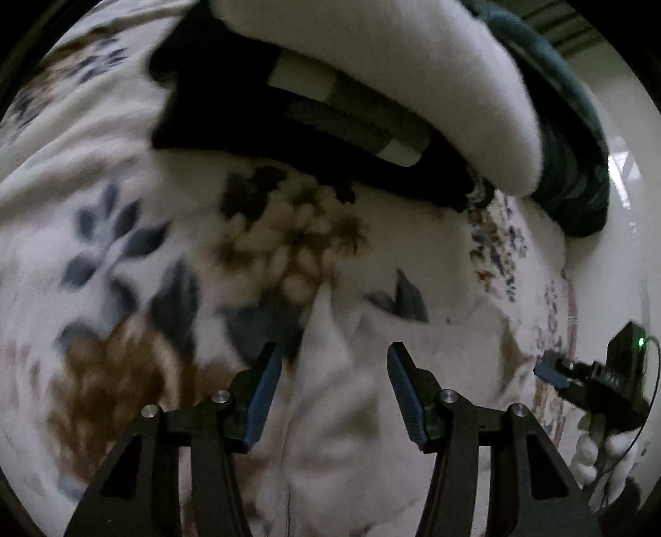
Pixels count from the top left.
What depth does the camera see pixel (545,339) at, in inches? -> around 13.0 inches
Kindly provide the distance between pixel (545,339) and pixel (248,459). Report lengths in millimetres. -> around 488 millimetres
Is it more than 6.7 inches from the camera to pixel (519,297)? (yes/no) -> yes
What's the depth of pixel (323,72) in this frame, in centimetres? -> around 8.9 centimetres
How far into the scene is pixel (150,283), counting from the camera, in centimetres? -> around 10.5 centimetres
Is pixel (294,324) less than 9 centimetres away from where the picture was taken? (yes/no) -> no
